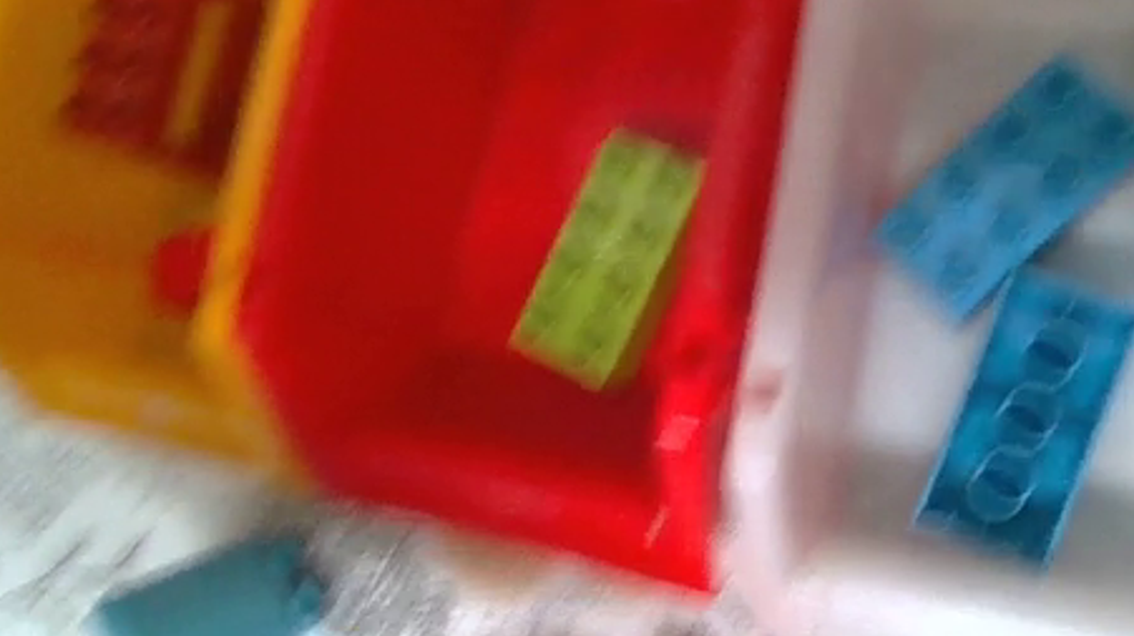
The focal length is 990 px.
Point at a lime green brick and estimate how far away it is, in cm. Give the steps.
Location: (612, 255)
Opposite edges: (563, 374), (663, 143)
Size in pixels = sqrt((663 - 563)^2 + (374 - 143)^2) = 252 px
Physical size: about 6.9 cm
Depth = focal length * physical size / size in pixels = 990 * 6.9 / 252 = 27.1 cm
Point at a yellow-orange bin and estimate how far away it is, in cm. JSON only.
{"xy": [76, 335], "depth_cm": 32.3}
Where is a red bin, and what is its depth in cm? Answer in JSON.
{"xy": [491, 426], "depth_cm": 29.1}
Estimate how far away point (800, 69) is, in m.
0.20
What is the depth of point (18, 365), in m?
0.30
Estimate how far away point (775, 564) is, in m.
0.21
